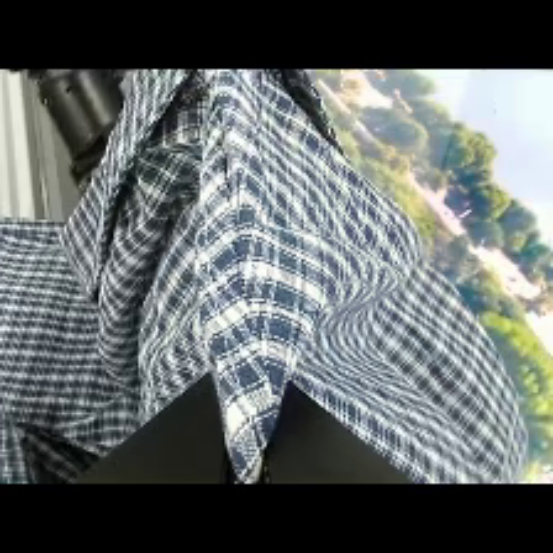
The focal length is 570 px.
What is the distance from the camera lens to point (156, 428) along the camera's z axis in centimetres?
10.6

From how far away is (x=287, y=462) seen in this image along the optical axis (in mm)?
96

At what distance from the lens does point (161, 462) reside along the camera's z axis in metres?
0.103

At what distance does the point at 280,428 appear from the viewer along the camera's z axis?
10.5 cm

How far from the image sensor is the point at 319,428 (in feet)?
0.340

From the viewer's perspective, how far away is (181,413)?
114 millimetres

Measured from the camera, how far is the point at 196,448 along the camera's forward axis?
10.7cm
